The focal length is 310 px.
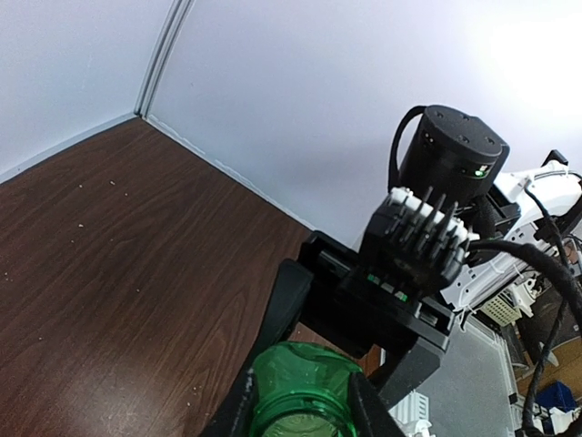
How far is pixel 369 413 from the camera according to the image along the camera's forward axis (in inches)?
2.64

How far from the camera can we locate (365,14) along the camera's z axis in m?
0.476

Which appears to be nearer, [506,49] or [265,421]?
[265,421]

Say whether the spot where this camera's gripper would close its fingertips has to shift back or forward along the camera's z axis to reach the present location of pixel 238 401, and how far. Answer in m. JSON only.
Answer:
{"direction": "back", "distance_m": 0.020}

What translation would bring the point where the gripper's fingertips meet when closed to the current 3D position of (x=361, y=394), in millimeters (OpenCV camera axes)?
(16, -6, -17)

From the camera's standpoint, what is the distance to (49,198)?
1.191 ft

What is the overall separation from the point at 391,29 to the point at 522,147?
14.36 inches

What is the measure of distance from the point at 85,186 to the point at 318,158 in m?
0.465

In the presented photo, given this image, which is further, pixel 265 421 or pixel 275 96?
pixel 275 96

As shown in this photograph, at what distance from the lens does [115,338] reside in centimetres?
30.6

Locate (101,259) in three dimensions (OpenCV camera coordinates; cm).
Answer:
(-27.3, 4.3, 36.2)

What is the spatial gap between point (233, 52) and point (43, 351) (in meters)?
0.624

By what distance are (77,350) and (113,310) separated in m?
0.072

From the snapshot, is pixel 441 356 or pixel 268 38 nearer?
pixel 441 356

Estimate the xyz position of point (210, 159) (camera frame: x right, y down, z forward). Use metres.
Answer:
(-0.210, -0.161, 0.693)

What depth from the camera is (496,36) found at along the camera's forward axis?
42.7 centimetres

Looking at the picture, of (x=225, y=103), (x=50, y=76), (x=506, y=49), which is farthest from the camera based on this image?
(x=225, y=103)

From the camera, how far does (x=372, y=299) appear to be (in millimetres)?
156

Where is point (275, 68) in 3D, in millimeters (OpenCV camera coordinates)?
(-48, -326, 570)

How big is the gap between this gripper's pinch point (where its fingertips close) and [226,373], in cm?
31.1

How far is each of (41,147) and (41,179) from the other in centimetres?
8.3

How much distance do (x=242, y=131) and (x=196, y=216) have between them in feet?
0.794

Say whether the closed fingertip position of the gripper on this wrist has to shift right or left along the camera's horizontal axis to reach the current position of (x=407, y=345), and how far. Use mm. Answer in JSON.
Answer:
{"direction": "right", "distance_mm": 57}

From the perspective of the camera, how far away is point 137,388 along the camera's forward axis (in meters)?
0.282

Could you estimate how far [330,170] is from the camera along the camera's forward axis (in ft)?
2.154

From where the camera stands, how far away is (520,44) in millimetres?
417

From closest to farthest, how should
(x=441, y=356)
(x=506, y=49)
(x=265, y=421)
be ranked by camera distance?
(x=265, y=421)
(x=441, y=356)
(x=506, y=49)
